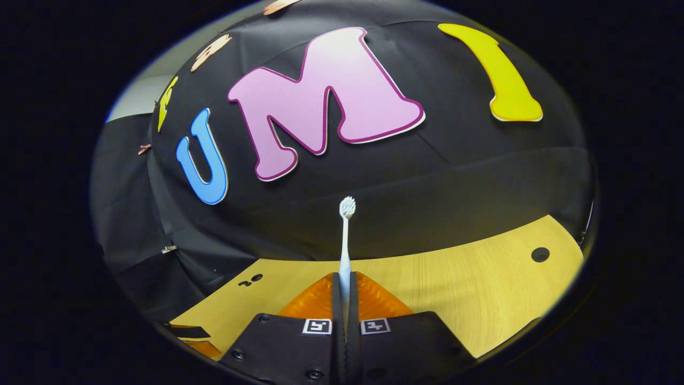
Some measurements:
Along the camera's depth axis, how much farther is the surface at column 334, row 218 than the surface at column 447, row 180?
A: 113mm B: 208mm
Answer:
A
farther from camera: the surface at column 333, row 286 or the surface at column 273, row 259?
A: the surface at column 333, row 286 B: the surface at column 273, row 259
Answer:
B
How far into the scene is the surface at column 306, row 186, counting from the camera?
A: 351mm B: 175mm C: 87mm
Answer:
A
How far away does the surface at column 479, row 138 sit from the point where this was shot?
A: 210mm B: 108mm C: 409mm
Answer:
A
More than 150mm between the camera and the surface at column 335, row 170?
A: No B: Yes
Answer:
B
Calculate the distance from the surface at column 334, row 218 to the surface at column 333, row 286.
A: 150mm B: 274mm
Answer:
B
